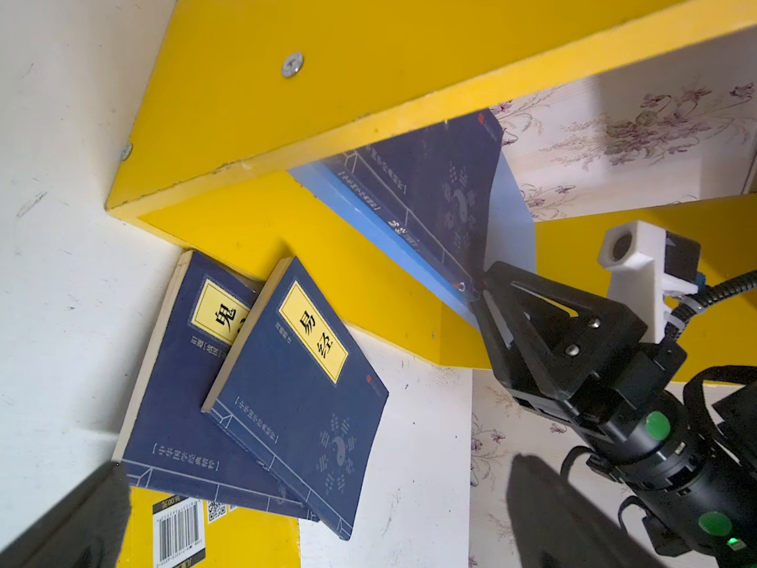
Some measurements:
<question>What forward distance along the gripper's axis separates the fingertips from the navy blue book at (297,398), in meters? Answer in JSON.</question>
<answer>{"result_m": 0.163}</answer>
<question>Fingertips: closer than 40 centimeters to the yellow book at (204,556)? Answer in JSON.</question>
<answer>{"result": true}</answer>
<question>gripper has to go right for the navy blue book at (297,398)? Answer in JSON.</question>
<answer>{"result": false}</answer>
